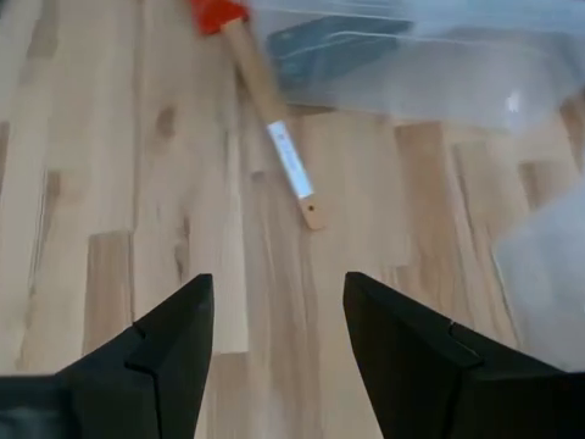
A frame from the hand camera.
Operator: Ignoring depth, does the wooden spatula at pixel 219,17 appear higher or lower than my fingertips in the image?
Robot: In the image, the wooden spatula at pixel 219,17 appears higher than the fingertips.
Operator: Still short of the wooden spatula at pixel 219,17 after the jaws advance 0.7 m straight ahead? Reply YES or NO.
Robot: NO
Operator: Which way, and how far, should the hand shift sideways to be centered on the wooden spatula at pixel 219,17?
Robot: Probably 0.037 m to the left.
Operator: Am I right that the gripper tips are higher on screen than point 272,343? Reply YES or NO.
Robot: YES.
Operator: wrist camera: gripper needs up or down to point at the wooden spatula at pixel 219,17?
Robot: It's up.
